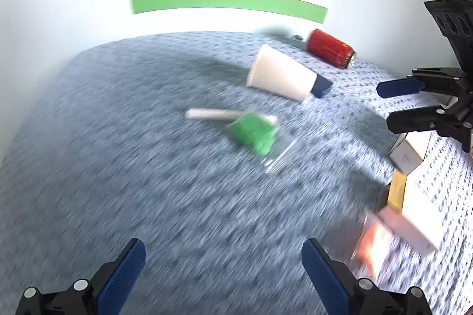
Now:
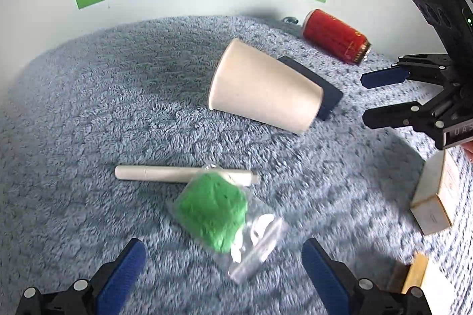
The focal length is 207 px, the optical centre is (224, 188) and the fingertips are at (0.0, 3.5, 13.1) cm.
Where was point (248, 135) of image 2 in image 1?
[272, 101]
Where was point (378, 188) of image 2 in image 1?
[361, 138]
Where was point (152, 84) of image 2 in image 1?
[205, 71]
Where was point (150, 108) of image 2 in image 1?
[206, 83]
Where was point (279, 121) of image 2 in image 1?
[291, 92]
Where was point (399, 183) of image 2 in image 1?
[378, 139]
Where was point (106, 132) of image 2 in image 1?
[175, 93]
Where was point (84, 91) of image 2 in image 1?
[149, 71]
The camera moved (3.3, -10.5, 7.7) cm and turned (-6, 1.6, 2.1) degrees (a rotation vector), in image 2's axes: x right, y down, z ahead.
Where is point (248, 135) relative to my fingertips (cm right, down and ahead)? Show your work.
Match in image 1: (272, 101)
Lens distortion: too large to triangulate
Depth ≈ 17.9 cm
Right of the camera ≈ 2.2 cm
Down from the camera ≈ -4.7 cm
From the fingertips = (right, down, depth) − fingertips = (2.2, -4.7, 17.9) − (0.0, 3.5, 13.1) = (2.2, -8.2, 4.8) cm
Between the fingers? no
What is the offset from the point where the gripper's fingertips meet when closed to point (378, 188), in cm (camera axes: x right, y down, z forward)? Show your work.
Match in image 1: (361, 138)
Lens distortion: too large to triangulate
Depth ≈ 16.7 cm
Right of the camera ≈ 15.6 cm
Down from the camera ≈ 0.0 cm
From the fingertips = (right, down, depth) − fingertips = (15.6, 0.0, 16.7) − (0.0, 3.5, 13.1) = (15.6, -3.5, 3.6) cm
Between the fingers? no
